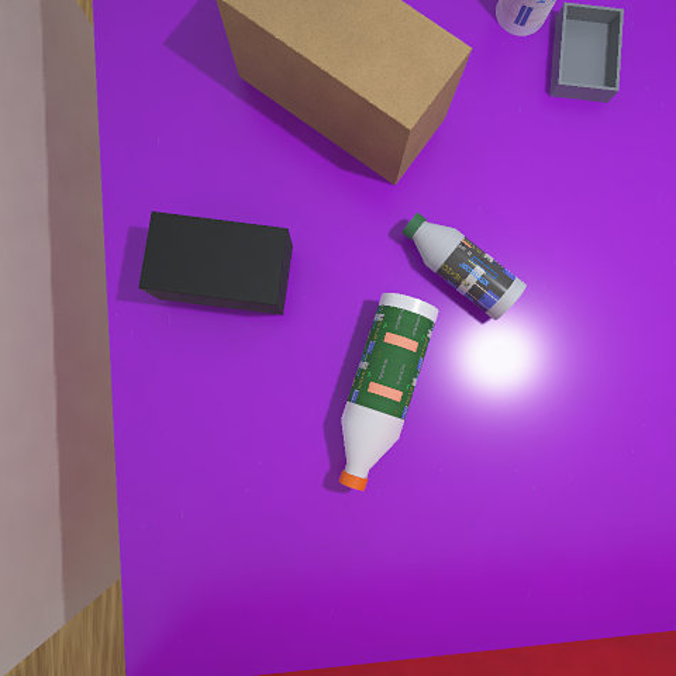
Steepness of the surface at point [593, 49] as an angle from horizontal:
0°
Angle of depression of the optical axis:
84°
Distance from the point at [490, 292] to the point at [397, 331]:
4.6 inches
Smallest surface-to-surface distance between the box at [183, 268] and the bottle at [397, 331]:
4.1 inches
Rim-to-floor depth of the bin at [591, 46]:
0.9 inches
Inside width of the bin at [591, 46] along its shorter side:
2.6 inches
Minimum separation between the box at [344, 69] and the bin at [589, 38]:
5.4 inches
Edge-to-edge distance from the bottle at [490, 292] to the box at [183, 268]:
5.1 inches
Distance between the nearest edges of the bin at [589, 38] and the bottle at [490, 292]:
8.9 inches
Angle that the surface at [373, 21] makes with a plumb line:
90°
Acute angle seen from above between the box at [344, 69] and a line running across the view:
36°
